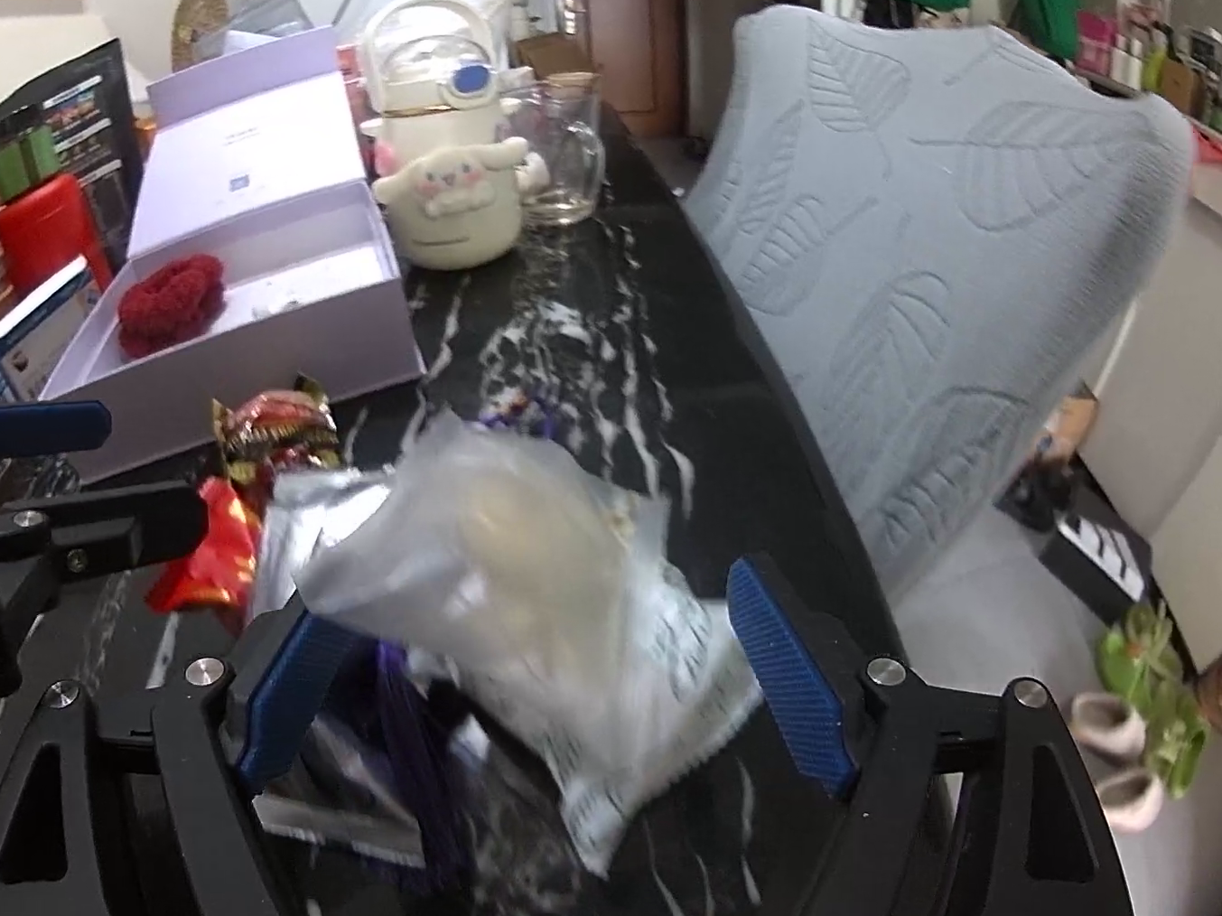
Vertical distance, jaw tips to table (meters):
0.06
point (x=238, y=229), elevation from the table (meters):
0.05
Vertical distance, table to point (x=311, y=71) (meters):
0.16
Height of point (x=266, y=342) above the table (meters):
0.04
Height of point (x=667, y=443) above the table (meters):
0.00
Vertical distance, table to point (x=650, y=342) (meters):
0.00
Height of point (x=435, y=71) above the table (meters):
0.14
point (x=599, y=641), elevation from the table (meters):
0.05
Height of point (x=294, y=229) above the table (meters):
0.03
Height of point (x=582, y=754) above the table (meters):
0.04
